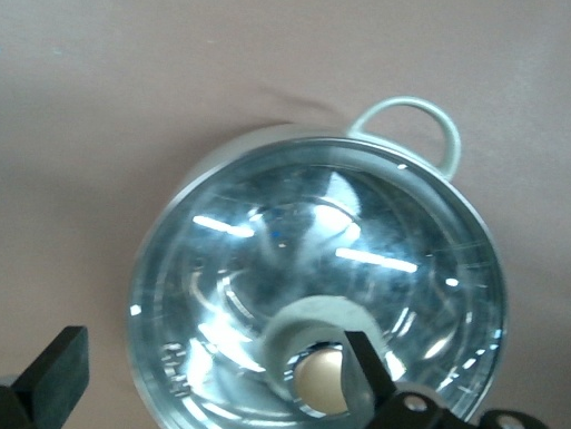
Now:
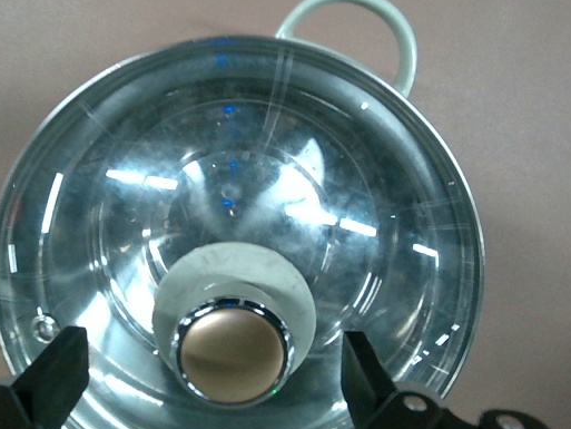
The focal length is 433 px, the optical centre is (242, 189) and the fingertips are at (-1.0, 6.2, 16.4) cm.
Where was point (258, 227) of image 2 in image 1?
[313, 265]
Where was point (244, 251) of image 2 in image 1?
[334, 302]
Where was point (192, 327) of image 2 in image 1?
[301, 363]
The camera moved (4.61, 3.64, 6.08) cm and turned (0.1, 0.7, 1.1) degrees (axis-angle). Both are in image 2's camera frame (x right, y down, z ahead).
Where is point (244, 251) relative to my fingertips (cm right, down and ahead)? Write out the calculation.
In image 1: (334, 302)
Lens distortion: small
Corrected for the turn = (334, 302) rotated by (-0.1, -0.7, -1.1) degrees = (331, 301)
Disparity in x = 331 - 244 = 87 px
Pixels from centre = 331 - 242 = 89 px
Depth = (focal length * move right - pixels from centre * move ahead) / disparity = (433 * 4.61 - 89 * 6.08) / 87 = (1996.13 - 541.12) / 87 = 1455.01 / 87 = 16.7 cm
Right of the camera = (x - centre x) * depth / focal length = (244 - 242) * 16.7 / 433 = 0.1 cm
Down from the camera = (y - centre y) * depth / focal length = (251 - 189) * 16.7 / 433 = 2.4 cm
Offset = (right, down, depth) - fingertips = (0.1, 2.4, 16.7) - (-1.0, 6.2, 16.4) = (1.1, -3.8, 0.3) cm
Between the fingers? no
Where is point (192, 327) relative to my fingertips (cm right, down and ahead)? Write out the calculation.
In image 1: (301, 363)
Lens distortion: small
Corrected for the turn = (301, 363) rotated by (-0.1, -0.7, -1.1) degrees = (299, 362)
Disparity in x = 299 - 192 = 107 px
Pixels from centre = 299 - 242 = 57 px
Depth = (focal length * move right - pixels from centre * move ahead) / disparity = (433 * 4.61 - 57 * 6.08) / 107 = (1996.13 - 346.56) / 107 = 1649.57 / 107 = 15.4 cm
Right of the camera = (x - centre x) * depth / focal length = (192 - 242) * 15.4 / 433 = -1.8 cm
Down from the camera = (y - centre y) * depth / focal length = (327 - 189) * 15.4 / 433 = 4.9 cm
Offset = (right, down, depth) - fingertips = (-1.8, 4.9, 15.4) - (-1.0, 6.2, 16.4) = (-0.8, -1.3, -1.0) cm
Between the fingers? maybe
